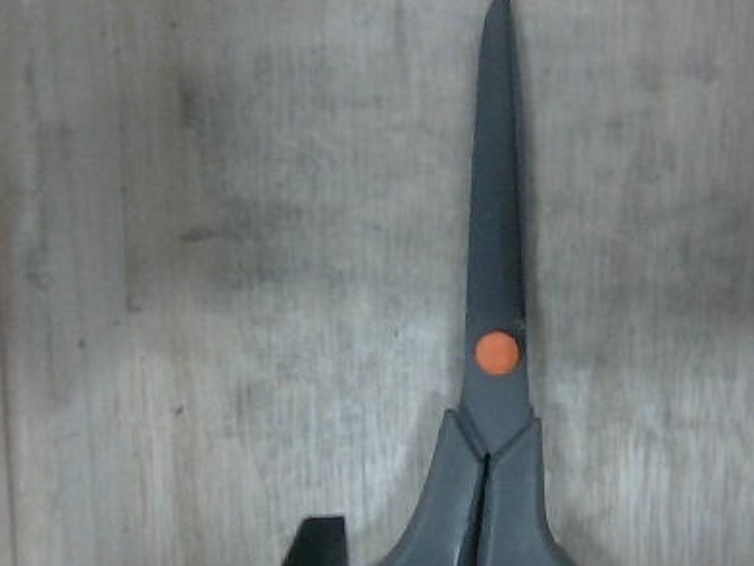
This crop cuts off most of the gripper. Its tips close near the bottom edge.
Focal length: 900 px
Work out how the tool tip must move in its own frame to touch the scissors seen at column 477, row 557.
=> Go 17 mm to the left, 27 mm down and 48 mm forward.
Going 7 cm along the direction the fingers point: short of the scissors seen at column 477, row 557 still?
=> no
